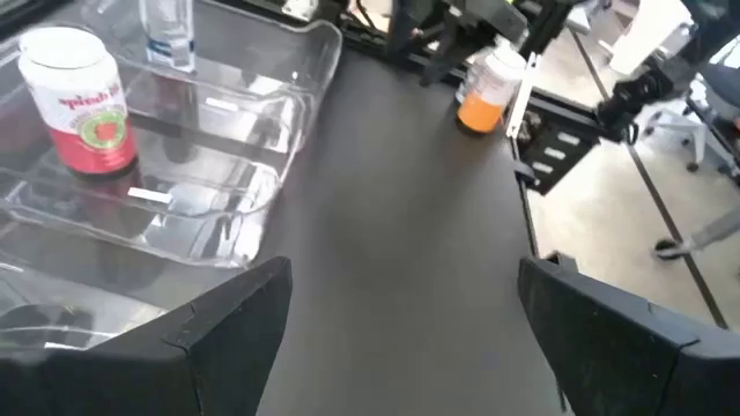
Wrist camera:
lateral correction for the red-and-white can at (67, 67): left
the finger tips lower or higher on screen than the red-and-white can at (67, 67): lower
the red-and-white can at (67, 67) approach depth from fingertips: 0.221 meters
